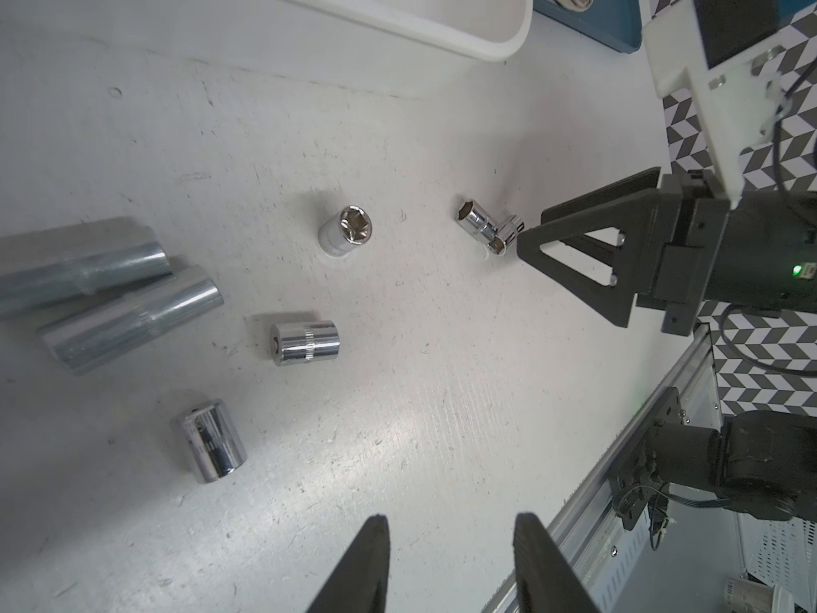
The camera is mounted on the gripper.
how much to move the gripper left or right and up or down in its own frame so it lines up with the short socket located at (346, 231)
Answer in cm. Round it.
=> left 4 centimeters, up 5 centimeters
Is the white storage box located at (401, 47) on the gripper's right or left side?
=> left
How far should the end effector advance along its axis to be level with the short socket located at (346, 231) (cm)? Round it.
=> ~9 centimeters
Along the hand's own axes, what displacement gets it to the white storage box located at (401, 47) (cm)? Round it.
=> left 1 centimeter, up 12 centimeters, forward 11 centimeters
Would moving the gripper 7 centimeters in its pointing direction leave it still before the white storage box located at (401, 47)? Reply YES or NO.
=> YES
